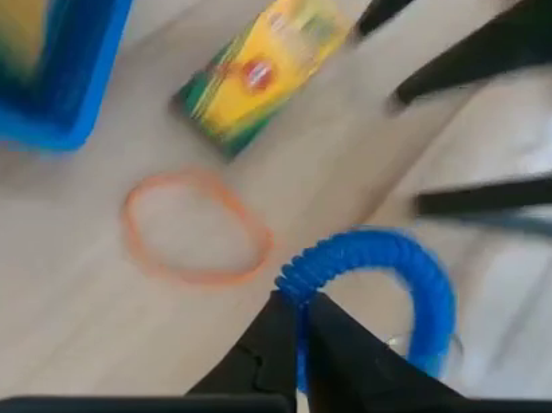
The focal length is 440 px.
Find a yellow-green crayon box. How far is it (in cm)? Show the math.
Location: (237, 91)
Edge pixels: (238, 35), (295, 92)
Apparent size = sqrt((295 - 238)^2 + (92 - 35)^2) = 81 px
Real size: about 3.5 cm
Depth = focal length * real size / apparent size = 440 * 3.5 / 81 = 19.0 cm
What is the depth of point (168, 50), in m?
0.189
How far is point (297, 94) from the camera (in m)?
0.221
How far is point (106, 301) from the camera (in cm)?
17.3
